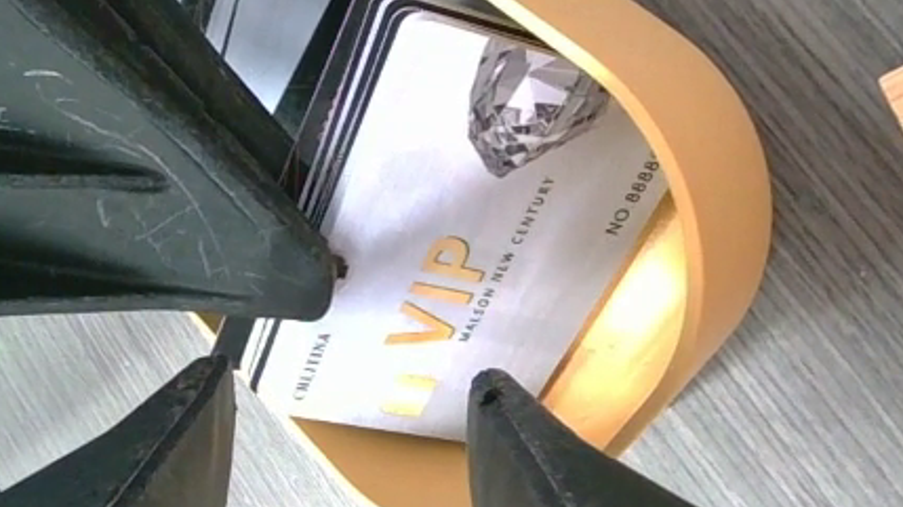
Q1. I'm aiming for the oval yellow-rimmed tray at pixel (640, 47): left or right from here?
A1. Right.

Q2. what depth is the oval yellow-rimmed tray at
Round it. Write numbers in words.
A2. Thirteen centimetres.

